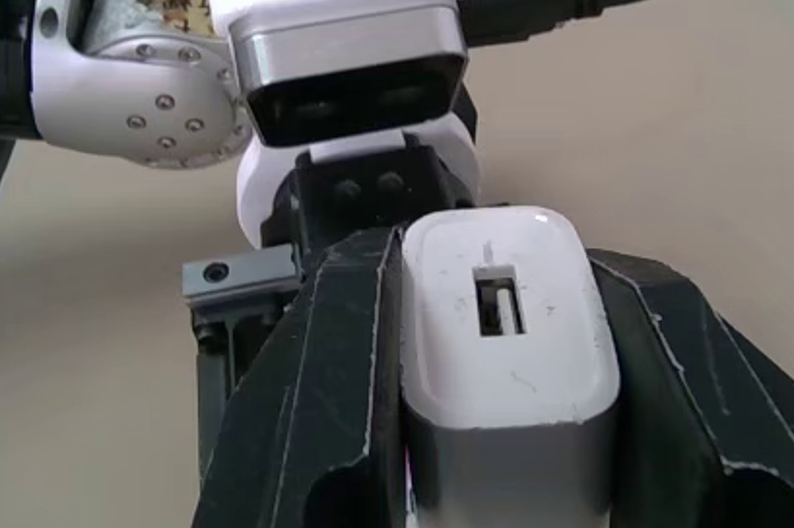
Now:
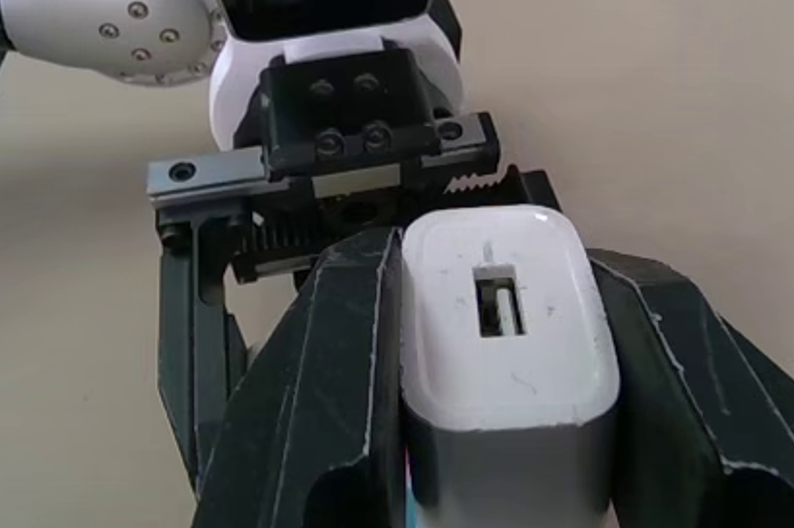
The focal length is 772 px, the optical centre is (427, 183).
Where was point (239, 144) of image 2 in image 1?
[269, 240]
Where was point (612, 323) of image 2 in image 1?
on the gripper
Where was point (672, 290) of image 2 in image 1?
on the gripper
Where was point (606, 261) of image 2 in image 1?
on the gripper
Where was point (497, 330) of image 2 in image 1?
on the gripper
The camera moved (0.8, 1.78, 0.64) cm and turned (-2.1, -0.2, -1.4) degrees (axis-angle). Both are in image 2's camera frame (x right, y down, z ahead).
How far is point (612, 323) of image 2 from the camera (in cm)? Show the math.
In image 1: it moves with the camera, so can't triangulate
Depth ≈ 8.1 cm
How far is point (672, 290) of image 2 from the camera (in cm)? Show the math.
In image 1: it moves with the camera, so can't triangulate
Depth ≈ 7.8 cm
